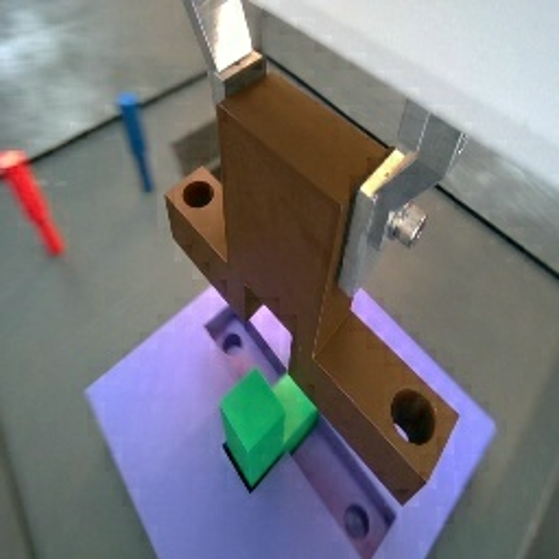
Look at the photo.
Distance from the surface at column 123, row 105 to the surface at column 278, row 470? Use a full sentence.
Measured point to point, the surface at column 278, row 470 and the surface at column 123, row 105 are 34.0 centimetres apart.

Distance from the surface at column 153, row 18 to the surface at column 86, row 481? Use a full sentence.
Measured point to point, the surface at column 86, row 481 and the surface at column 153, row 18 are 54.4 centimetres apart.

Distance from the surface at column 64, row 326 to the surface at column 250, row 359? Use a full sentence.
Measured point to point, the surface at column 250, row 359 and the surface at column 64, row 326 are 20.9 centimetres apart.

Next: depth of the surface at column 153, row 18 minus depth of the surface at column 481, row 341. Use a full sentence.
The depth gap between the surface at column 481, row 341 and the farther surface at column 153, row 18 is 21.4 centimetres.

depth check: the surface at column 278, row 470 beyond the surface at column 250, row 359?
no

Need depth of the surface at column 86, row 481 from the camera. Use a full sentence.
From the lens, the surface at column 86, row 481 is about 28.6 centimetres away.

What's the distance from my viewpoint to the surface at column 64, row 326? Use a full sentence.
The distance between the lens and the surface at column 64, row 326 is 36.1 centimetres.

